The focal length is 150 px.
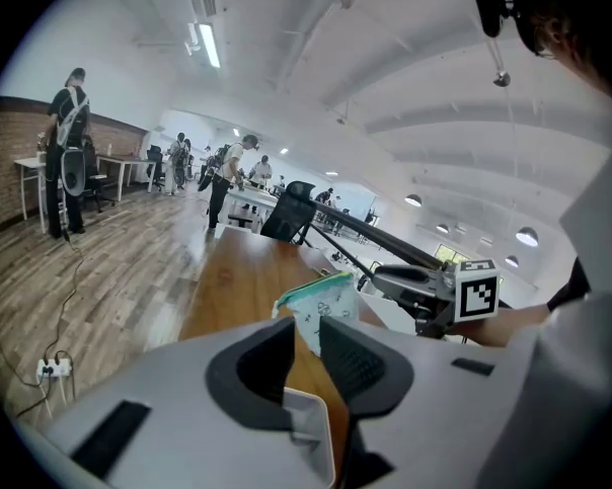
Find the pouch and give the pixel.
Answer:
(323, 305)

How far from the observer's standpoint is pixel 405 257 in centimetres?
60.7

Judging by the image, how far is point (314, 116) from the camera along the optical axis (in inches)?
125.70

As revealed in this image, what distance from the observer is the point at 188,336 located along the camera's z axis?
0.710 feet

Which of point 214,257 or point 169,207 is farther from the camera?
point 169,207

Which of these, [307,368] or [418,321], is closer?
[418,321]

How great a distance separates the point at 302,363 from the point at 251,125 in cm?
425.1

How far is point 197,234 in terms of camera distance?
2062 millimetres

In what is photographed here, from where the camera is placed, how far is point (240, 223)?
4.460ft

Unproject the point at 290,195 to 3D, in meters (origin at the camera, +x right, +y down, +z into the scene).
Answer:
(-0.146, -0.453, 1.371)

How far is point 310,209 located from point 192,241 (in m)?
1.784

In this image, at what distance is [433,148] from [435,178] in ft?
3.757

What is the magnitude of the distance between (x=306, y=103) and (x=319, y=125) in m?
0.641

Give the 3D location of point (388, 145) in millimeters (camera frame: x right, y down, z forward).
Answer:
(2519, -3019, 3808)

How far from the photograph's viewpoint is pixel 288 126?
3.167 meters

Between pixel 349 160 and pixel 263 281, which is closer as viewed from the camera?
pixel 263 281

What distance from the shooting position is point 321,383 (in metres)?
0.232

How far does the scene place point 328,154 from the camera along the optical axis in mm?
3785
